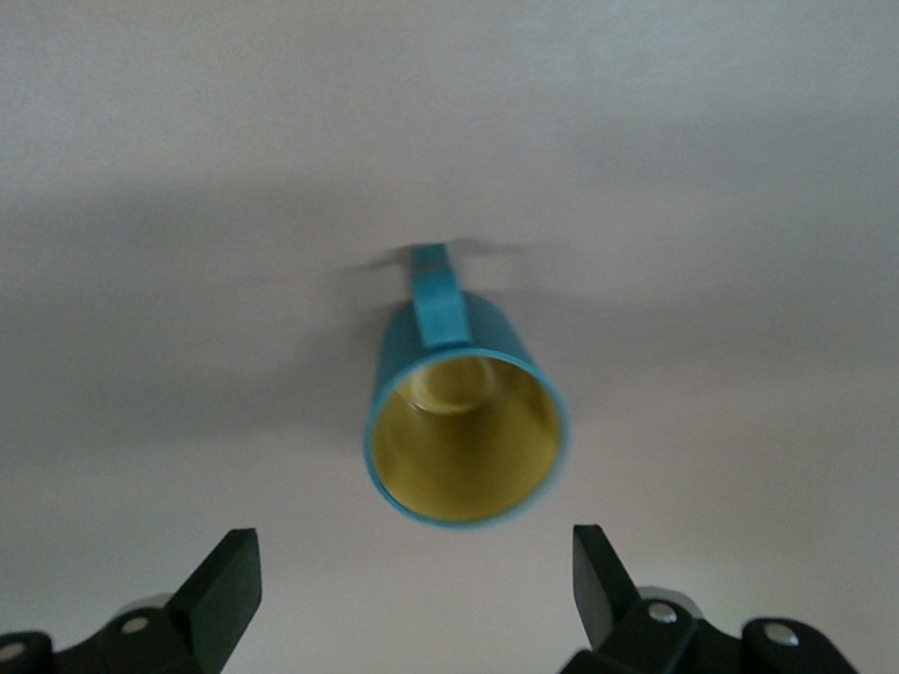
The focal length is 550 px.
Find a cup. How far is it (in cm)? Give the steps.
Position in the image: (467, 428)
Edges: (449, 525), (492, 303)
Apparent size = sqrt((492 - 449)^2 + (525 - 303)^2) = 226 px
True size: about 11.2 cm
Distance = focal length * true size / apparent size = 550 * 11.2 / 226 = 27.3 cm
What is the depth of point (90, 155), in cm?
24.8
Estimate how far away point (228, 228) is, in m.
0.265
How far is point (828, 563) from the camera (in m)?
0.382
